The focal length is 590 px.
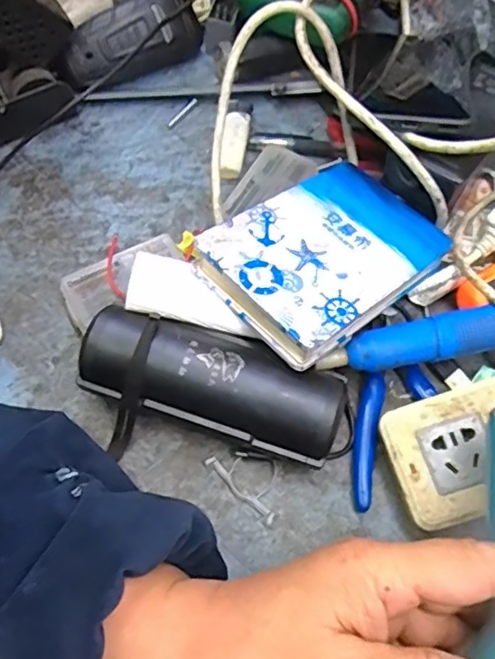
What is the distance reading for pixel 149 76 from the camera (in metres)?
0.48

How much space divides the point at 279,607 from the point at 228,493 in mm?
138

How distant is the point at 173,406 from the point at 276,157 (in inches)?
8.02

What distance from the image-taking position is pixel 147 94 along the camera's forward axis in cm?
47.3

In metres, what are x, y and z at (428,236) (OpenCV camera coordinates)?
(0.117, -0.059, 0.379)

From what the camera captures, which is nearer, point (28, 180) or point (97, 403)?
point (97, 403)

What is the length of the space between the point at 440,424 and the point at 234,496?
126 mm

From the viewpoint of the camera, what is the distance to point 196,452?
35.8 cm

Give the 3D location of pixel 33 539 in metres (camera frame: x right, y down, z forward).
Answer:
(-0.088, 0.086, 0.240)

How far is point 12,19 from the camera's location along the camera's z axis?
0.39m

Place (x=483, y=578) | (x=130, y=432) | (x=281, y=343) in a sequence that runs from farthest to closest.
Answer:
1. (x=130, y=432)
2. (x=281, y=343)
3. (x=483, y=578)

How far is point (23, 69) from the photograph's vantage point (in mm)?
426

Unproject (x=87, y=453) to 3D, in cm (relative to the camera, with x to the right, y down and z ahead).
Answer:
(-8.8, 6.9, 32.3)

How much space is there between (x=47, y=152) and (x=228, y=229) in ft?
0.63

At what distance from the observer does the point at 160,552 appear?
0.24 meters

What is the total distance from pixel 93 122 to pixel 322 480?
0.32 meters

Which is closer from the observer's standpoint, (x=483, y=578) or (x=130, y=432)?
(x=483, y=578)

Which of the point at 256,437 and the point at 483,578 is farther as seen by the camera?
the point at 256,437

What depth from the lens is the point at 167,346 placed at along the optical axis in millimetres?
329

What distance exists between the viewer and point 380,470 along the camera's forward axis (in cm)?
35.6

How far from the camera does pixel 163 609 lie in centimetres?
22.7

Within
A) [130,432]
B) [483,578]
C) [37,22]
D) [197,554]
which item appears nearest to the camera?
[483,578]

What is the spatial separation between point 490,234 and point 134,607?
0.31 meters
